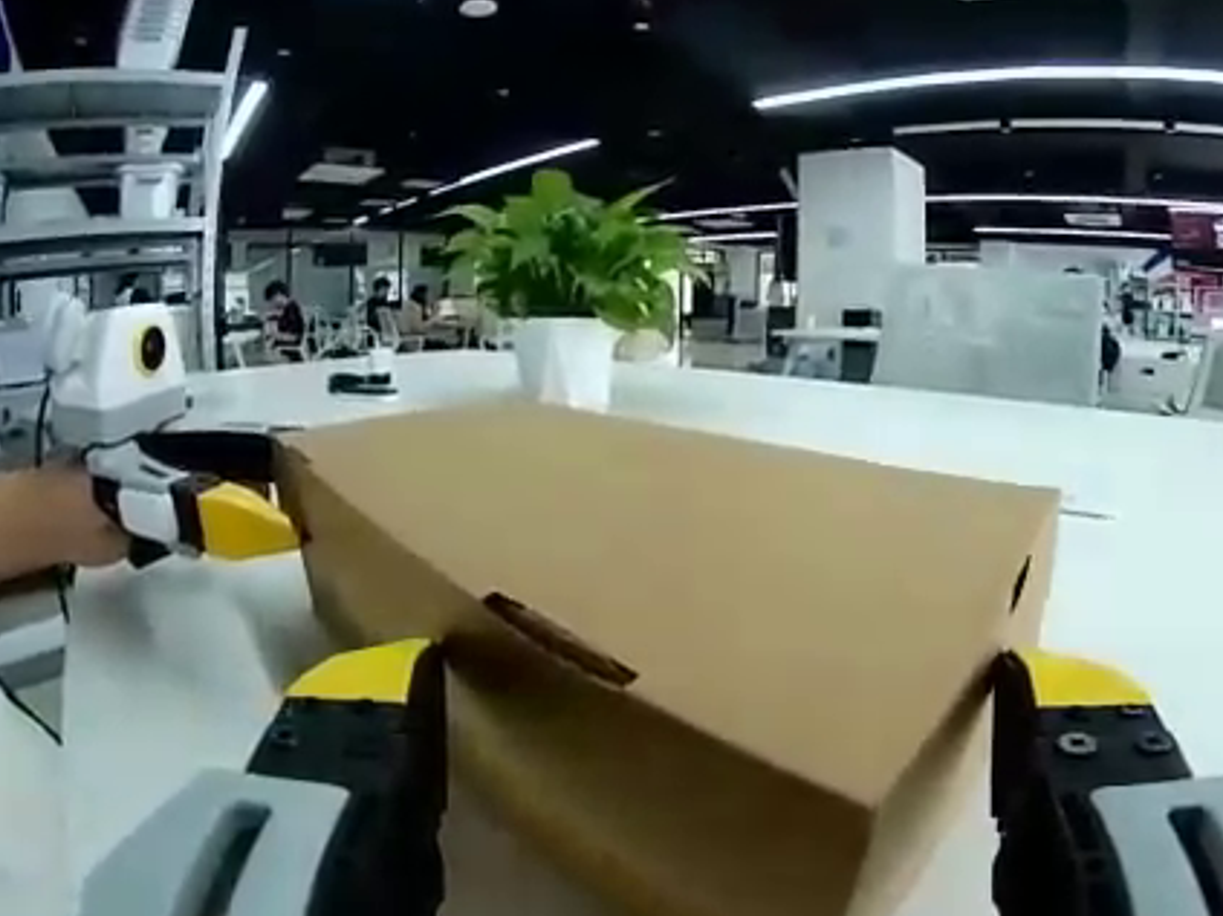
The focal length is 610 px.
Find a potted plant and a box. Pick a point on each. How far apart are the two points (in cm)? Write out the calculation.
Potted plant: pixel (568, 267), depth ≈ 78.0 cm
Box: pixel (721, 645), depth ≈ 9.9 cm
Difference in the image plane ≈ 25.9 cm
Depth difference = 78.0 − 9.9 = 68.1 cm
Distance = √(difference in the image plane² + depth difference²) = √(25.9² + 68.1²) = 72.9 cm
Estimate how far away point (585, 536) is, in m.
0.14
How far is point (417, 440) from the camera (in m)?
0.23
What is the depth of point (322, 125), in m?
4.13
